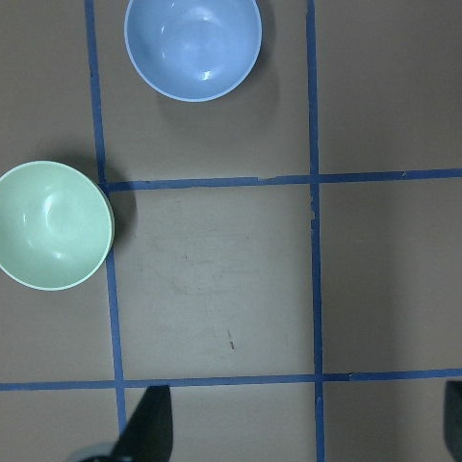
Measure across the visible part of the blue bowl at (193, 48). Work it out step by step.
True size ≈ 13.0 cm
Edges: (127, 51), (258, 51)
Size in the image = 258 - 127 = 131 px
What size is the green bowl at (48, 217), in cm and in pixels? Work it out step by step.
True size ≈ 13.5 cm
Edges: (0, 178), (93, 271)
Size in the image = √((93 - 0)² + (271 - 178)²) = 132 px
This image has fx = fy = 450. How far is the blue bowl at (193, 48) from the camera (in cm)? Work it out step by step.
Depth = focal length × true size / size in the image = 450 × 13.0 / 131 = 44.7 cm
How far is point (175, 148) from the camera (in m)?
0.508
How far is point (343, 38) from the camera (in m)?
0.491
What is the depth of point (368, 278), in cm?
52.6
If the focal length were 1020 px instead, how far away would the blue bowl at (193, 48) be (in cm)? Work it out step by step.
Depth = focal length × true size / size in the image = 1020 × 13.0 / 131 = 101.2 cm
